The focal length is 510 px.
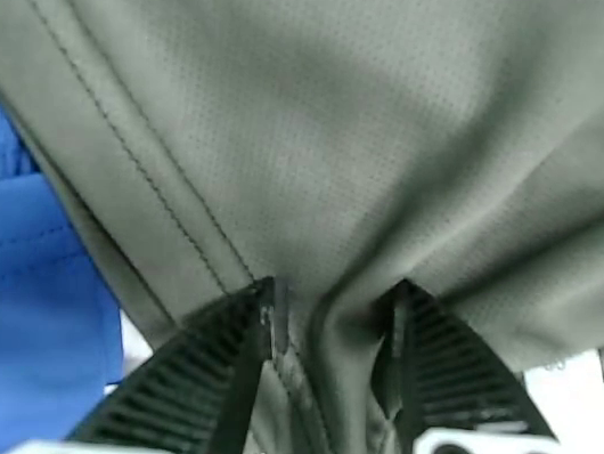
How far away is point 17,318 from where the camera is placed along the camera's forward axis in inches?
4.81

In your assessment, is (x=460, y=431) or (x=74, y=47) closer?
(x=460, y=431)

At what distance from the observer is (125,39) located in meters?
0.105

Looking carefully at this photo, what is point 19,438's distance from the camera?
135 millimetres

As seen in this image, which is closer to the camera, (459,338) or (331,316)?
(459,338)

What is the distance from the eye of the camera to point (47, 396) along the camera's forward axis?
131 millimetres

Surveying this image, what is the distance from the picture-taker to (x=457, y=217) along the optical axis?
115 mm

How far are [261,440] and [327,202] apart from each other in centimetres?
6.9

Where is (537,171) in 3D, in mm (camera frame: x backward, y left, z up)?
(-116, -54, 13)

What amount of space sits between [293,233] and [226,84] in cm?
3.7

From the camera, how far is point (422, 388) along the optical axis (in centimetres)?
8.9

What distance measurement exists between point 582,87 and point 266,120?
67 millimetres

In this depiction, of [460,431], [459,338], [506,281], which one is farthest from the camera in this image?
[506,281]

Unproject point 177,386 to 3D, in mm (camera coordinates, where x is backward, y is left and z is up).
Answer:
(-91, 22, -28)

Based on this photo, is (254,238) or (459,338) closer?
(459,338)

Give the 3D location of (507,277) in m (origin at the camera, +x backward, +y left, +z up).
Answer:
(-0.124, -0.050, -0.012)

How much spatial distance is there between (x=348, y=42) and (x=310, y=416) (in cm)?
9.6

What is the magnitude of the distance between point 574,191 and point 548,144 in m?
0.016

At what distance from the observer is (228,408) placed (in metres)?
0.091

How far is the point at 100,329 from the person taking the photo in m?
0.127

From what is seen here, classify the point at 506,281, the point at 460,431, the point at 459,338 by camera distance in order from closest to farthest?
the point at 460,431 < the point at 459,338 < the point at 506,281

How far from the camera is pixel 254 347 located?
10.9 centimetres

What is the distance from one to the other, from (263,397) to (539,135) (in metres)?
0.092
